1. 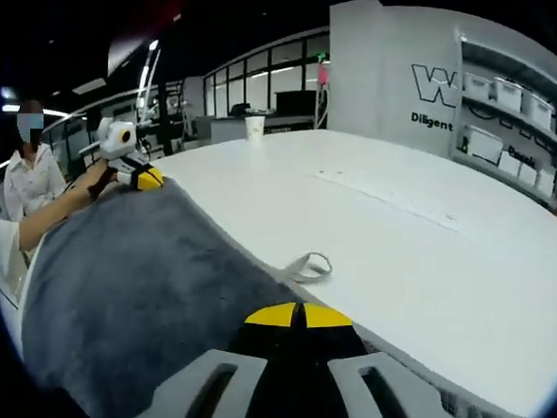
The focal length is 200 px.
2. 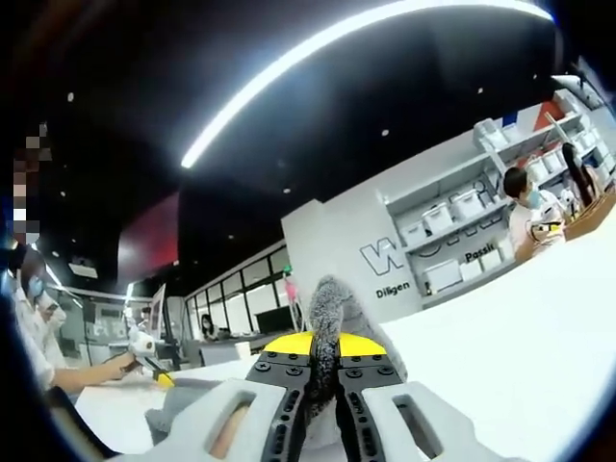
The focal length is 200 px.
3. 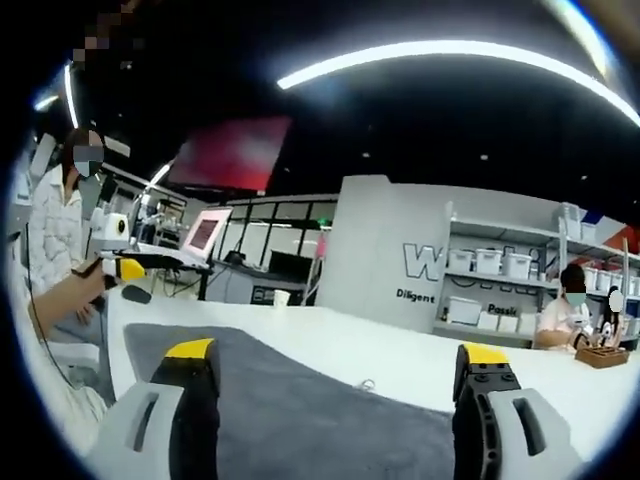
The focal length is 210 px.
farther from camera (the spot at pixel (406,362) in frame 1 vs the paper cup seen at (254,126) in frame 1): the paper cup seen at (254,126) in frame 1
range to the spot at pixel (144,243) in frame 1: 17.4 centimetres
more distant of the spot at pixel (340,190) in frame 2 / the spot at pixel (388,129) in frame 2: the spot at pixel (340,190) in frame 2
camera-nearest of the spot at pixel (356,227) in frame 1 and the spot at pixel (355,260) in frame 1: the spot at pixel (355,260) in frame 1
